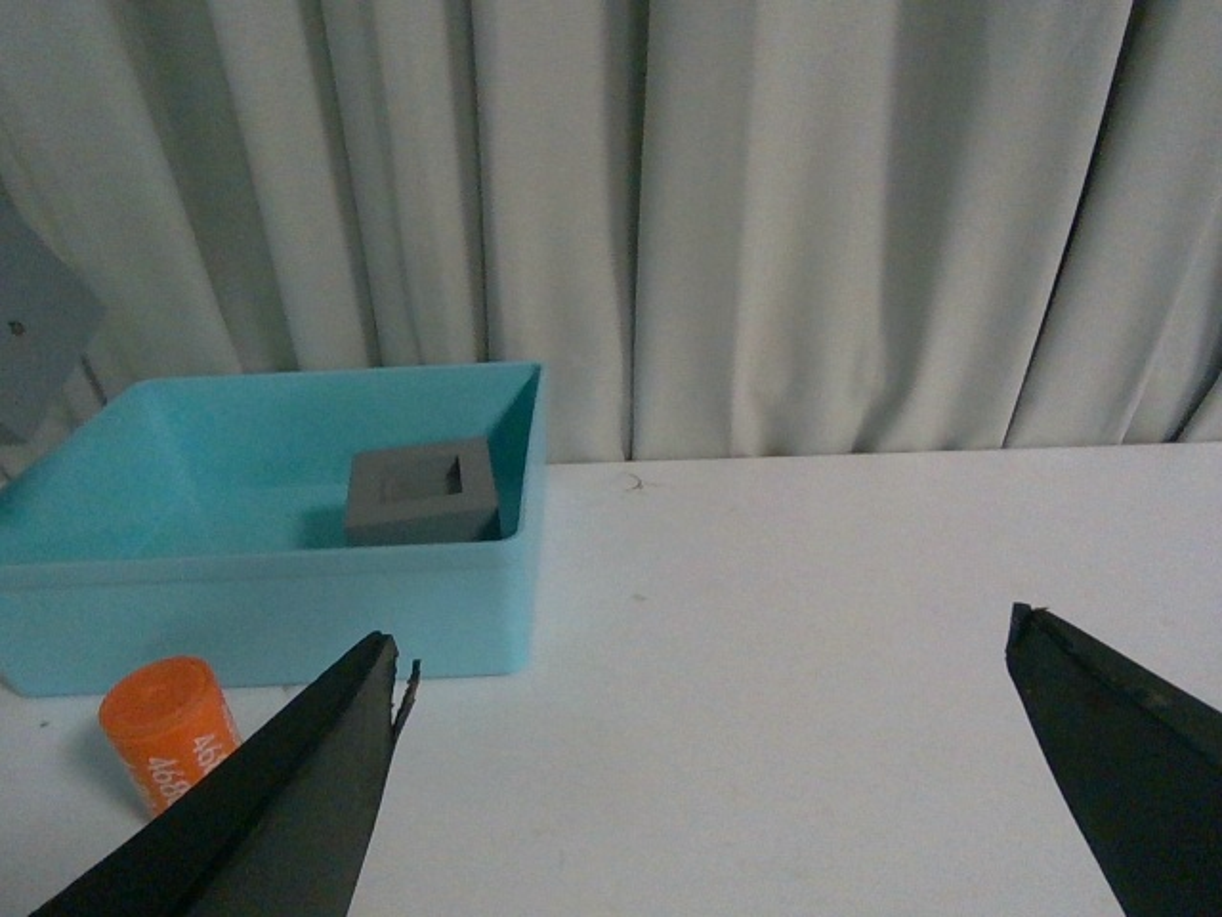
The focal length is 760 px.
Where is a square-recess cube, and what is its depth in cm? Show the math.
Location: (424, 490)
Edges: (348, 496), (495, 488)
Size in pixels = √((495 − 348)² + (496 − 488)²) = 147 px
Physical size ≈ 8.9 cm
Distance from the camera = focal length × physical size ÷ size in pixels = 760 × 8.9 ÷ 147 = 46.0 cm
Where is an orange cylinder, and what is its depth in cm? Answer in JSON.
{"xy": [168, 730], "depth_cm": 32.2}
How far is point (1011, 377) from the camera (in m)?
0.614
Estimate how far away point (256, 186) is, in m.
0.509
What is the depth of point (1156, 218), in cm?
52.9
